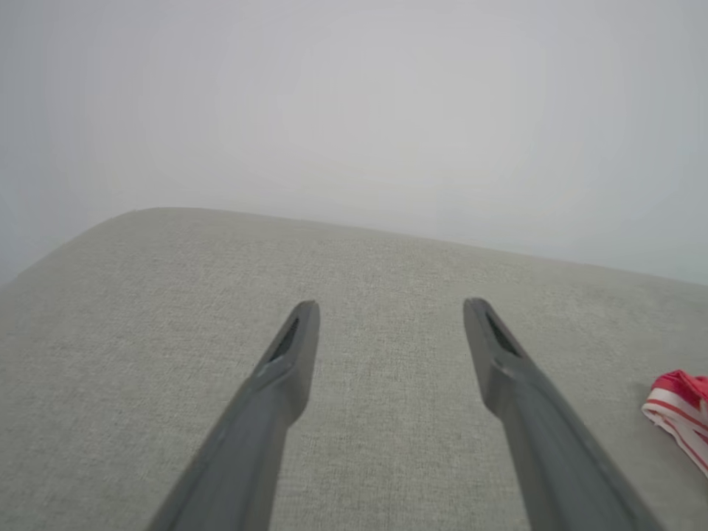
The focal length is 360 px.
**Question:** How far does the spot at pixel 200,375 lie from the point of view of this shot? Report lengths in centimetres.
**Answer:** 24.0 cm

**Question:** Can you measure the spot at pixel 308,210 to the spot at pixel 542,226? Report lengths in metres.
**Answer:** 0.403 m

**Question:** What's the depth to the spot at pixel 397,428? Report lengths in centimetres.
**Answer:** 21.3 cm

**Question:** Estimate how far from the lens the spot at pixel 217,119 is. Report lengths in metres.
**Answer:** 0.536 m

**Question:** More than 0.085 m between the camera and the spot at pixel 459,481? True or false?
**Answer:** True

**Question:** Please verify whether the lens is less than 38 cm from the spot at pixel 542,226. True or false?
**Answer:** False

